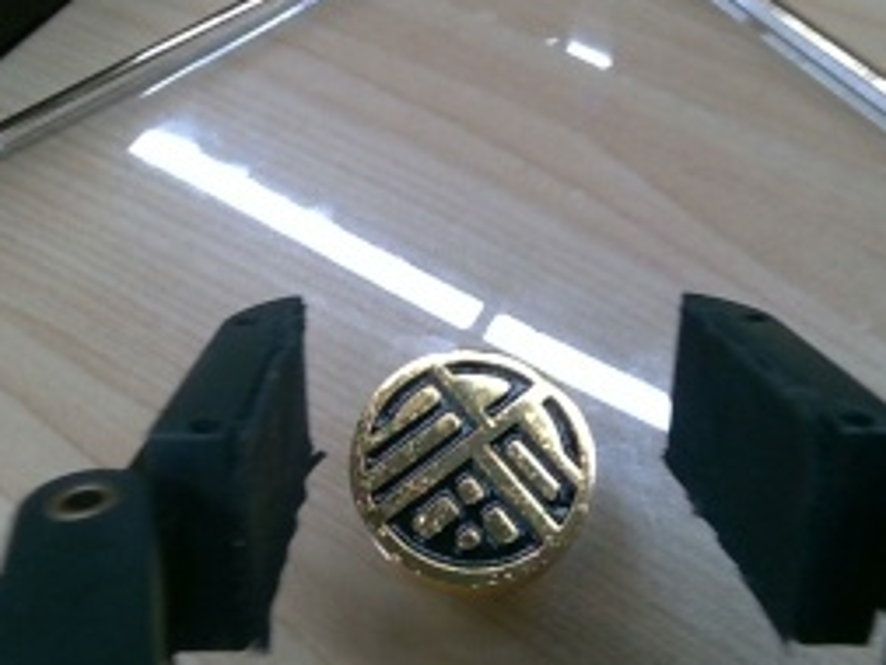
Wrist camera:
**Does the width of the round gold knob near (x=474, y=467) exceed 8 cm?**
nope

